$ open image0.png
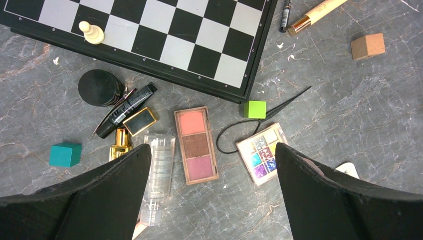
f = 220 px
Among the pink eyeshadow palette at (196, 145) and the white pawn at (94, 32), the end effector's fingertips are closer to the pink eyeshadow palette.
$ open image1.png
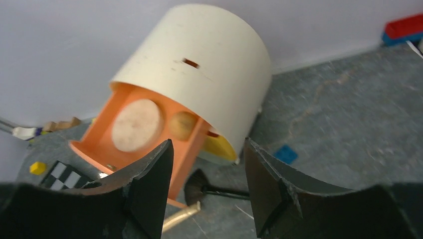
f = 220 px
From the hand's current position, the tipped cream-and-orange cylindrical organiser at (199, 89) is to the left.
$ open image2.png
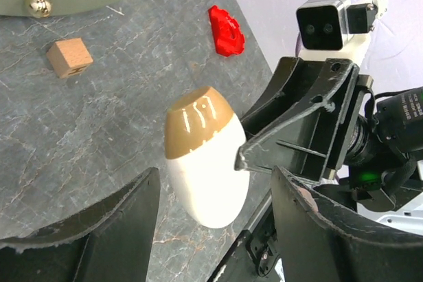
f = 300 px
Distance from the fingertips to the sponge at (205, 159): 32 mm.
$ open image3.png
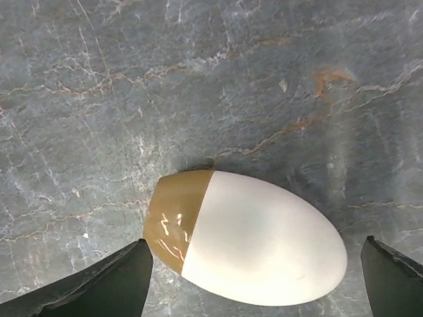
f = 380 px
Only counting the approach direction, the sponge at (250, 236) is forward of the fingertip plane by 17 mm.
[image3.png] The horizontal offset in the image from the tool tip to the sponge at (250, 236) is 3 mm left.
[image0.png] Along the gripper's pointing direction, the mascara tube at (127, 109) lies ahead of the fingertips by 109 mm.
